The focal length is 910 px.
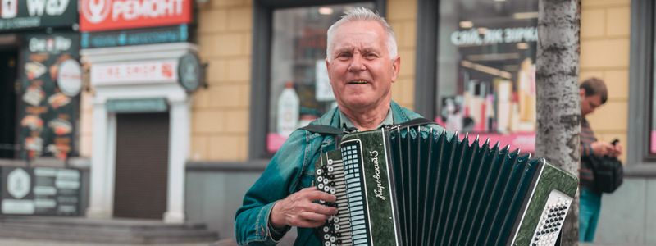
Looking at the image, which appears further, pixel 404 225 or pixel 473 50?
pixel 473 50

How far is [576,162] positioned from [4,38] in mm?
12643

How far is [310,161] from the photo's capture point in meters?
3.05

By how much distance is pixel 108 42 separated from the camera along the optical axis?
1417 centimetres

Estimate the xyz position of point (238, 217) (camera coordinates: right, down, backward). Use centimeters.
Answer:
(-31, 33, -316)

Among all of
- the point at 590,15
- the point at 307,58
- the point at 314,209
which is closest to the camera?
the point at 314,209

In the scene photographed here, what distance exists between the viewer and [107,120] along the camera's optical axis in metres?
14.6

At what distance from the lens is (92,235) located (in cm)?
1268

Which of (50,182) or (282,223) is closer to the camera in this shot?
(282,223)

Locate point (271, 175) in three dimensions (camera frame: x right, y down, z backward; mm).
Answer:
(-193, 176, -3084)

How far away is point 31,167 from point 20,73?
2.77 m

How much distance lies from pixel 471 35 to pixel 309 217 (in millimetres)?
9525

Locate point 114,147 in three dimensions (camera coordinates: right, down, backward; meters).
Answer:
(-3.46, 0.39, -14.76)

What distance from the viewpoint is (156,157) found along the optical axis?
14.3 m

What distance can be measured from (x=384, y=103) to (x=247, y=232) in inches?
25.0

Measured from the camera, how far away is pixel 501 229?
270 cm

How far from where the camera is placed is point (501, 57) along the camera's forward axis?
11633 millimetres

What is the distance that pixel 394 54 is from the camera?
10.1ft

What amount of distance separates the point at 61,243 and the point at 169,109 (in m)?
2.63

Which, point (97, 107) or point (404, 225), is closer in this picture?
point (404, 225)

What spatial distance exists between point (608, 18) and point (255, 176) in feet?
17.5

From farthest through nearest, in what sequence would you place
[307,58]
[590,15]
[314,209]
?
[307,58]
[590,15]
[314,209]

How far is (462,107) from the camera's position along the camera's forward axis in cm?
1200
